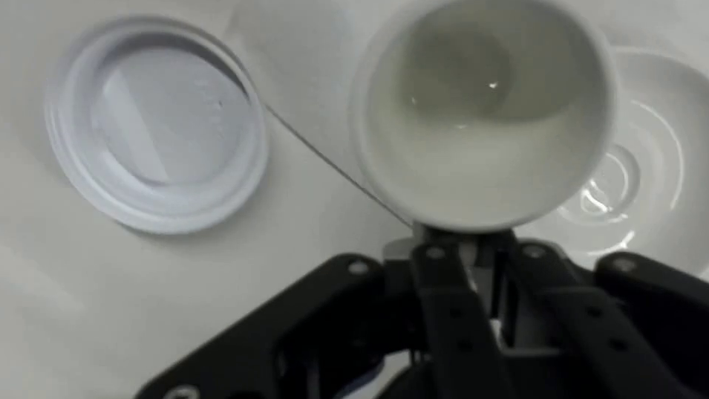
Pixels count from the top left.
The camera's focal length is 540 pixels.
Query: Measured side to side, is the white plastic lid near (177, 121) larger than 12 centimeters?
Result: No
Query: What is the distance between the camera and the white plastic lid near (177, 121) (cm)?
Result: 24.0 centimeters
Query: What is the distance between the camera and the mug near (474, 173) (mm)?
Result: 159 millimeters
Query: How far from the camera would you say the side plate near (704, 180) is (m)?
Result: 0.226 meters
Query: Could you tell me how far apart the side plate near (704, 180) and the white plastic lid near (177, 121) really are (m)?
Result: 0.225 meters
